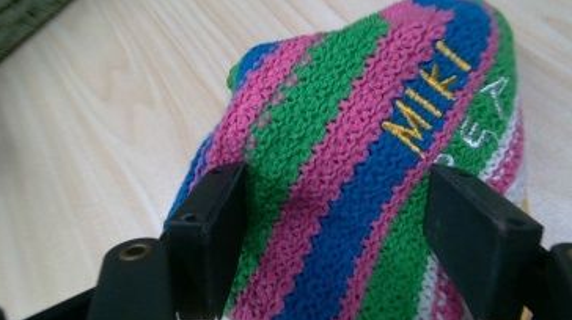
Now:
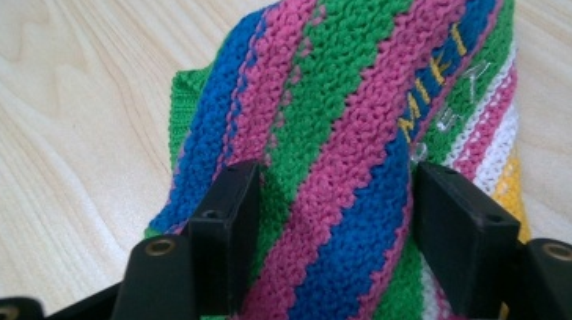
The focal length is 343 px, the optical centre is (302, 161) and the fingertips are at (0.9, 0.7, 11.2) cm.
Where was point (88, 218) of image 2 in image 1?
[154, 225]
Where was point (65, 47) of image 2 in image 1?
[138, 89]
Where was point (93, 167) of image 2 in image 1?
[157, 185]
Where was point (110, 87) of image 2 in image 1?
[170, 121]
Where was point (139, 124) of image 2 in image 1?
[189, 152]
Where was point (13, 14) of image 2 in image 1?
[104, 62]
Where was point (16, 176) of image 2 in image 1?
[106, 191]
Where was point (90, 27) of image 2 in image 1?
[157, 72]
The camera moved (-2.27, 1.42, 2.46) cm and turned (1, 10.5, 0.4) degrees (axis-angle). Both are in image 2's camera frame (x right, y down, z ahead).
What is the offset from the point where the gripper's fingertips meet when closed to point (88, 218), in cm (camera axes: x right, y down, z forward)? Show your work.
Same point in image 1: (154, 225)
Lens distortion: small
Corrected for the turn = (154, 225) rotated by (-1, -10.5, -0.4) degrees = (72, 240)
Disparity in y = 240 - 218 = 22 px
Pixels from centre = 240 - 161 = 79 px
Depth = (focal length * move down - pixels from centre * move ahead) / disparity = (343 * 1.42 - 79 * 2.46) / 22 = (487.06 - 194.34) / 22 = 292.72 / 22 = 13.3 cm
Right of the camera = (x - centre x) * depth / focal length = (88 - 302) * 13.3 / 343 = -8.3 cm
Down from the camera = (y - centre y) * depth / focal length = (218 - 161) * 13.3 / 343 = 2.2 cm
From the fingertips = (right, down, depth) - fingertips = (-8.3, 2.2, 13.3) - (0.9, 0.7, 11.2) = (-9.2, 1.5, 2.1) cm
Would the fingertips close on that exact spot? no
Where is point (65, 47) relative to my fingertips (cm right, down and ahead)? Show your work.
Same point in image 1: (138, 89)
Lens distortion: small
Corrected for the turn = (138, 89) rotated by (-1, -10.5, -0.4) degrees = (53, 89)
Disparity in y = 89 - 47 = 42 px
Pixels from centre = 89 - 161 = -72 px
Depth = (focal length * move down - pixels from centre * move ahead) / disparity = (343 * 1.42 - (-72) * 2.46) / 42 = (487.06 - (-177.12)) / 42 = 664.18 / 42 = 15.8 cm
Right of the camera ≈ -11.1 cm
Down from the camera ≈ -5.3 cm
From the fingertips = (right, down, depth) - fingertips = (-11.1, -5.3, 15.8) - (0.9, 0.7, 11.2) = (-12.0, -6.0, 4.6) cm
Would the fingertips close on that exact spot? no
